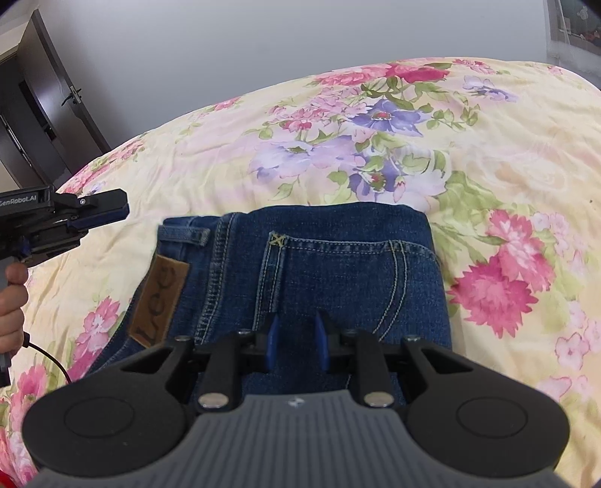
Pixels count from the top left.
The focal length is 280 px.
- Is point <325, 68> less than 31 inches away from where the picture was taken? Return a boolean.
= False
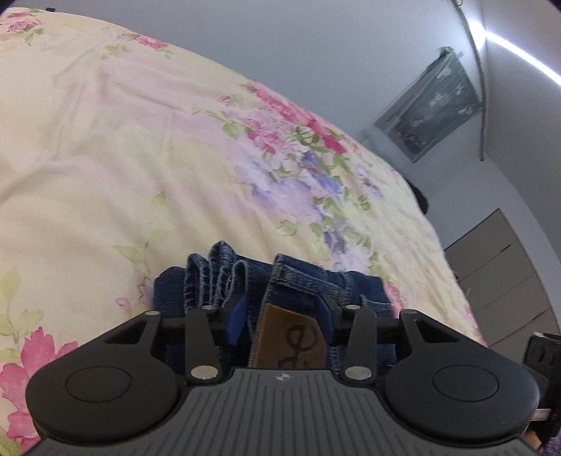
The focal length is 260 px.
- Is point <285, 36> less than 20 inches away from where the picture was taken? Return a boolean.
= False
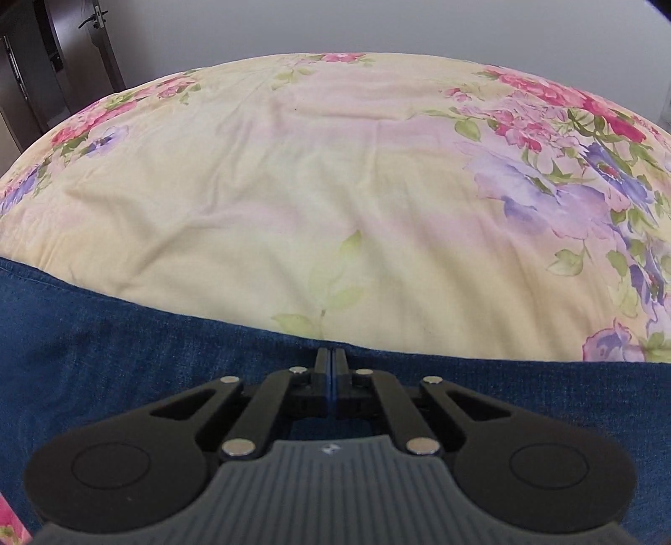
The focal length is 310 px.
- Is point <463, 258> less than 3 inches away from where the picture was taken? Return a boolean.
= False
